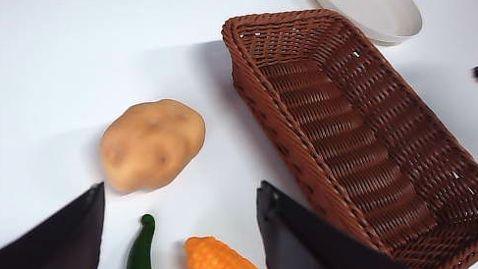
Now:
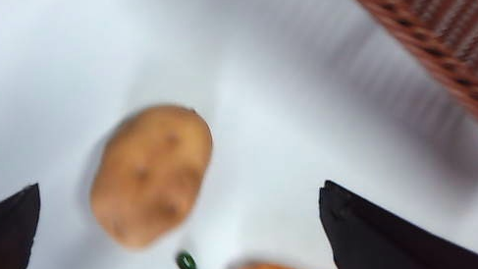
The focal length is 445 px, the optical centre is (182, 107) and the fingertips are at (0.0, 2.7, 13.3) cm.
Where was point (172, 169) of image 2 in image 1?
[175, 133]
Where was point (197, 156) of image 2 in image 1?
[194, 134]
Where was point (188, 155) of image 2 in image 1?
[188, 130]
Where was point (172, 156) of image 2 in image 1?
[177, 125]
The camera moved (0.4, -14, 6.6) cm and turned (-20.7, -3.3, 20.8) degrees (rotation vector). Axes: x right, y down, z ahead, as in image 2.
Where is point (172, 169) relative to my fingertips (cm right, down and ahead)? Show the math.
In image 1: (175, 133)
Lens distortion: small
Corrected for the turn = (175, 133) rotated by (20.7, 3.3, -20.8) degrees = (181, -32)
Parallax in y = -32 − 169 = -201 px
Pixels from centre = -32 − 107 = -139 px
Depth = (focal length × move down − pixels from centre × move ahead) / parallax = (445 × (-14) − (-139) × 6.6) / (-201) = (-6230 − (-917.4)) / (-201) = -5312.6 / (-201) = 26.4 cm
Right of the camera = (x − centre x) × depth / focal length = (172 − 182) × 26.4 / 445 = -0.6 cm
Down from the camera = (y − centre y) × depth / focal length = (169 − 107) × 26.4 / 445 = 3.7 cm
Offset = (right, down, depth) − fingertips = (-0.6, 3.7, 26.4) − (0.0, 2.7, 13.3) = (-0.6, 1.0, 13.1) cm
Would closing now pinch that exact spot? no
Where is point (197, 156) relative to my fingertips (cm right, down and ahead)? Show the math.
In image 1: (194, 134)
Lens distortion: small
Corrected for the turn = (194, 134) rotated by (20.7, 3.3, -20.8) degrees = (200, -39)
Parallax in y = -39 − 156 = -195 px
Pixels from centre = -39 − 107 = -146 px
Depth = (focal length × move down − pixels from centre × move ahead) / parallax = (445 × (-14) − (-146) × 6.6) / (-195) = (-6230 − (-963.6)) / (-195) = -5266.4 / (-195) = 27.0 cm
Right of the camera = (x − centre x) × depth / focal length = (197 − 182) × 27.0 / 445 = 0.9 cm
Down from the camera = (y − centre y) × depth / focal length = (156 − 107) × 27.0 / 445 = 3.0 cm
Offset = (right, down, depth) − fingertips = (0.9, 3.0, 27.0) − (0.0, 2.7, 13.3) = (0.9, 0.3, 13.7) cm
Would closing now pinch that exact spot? no
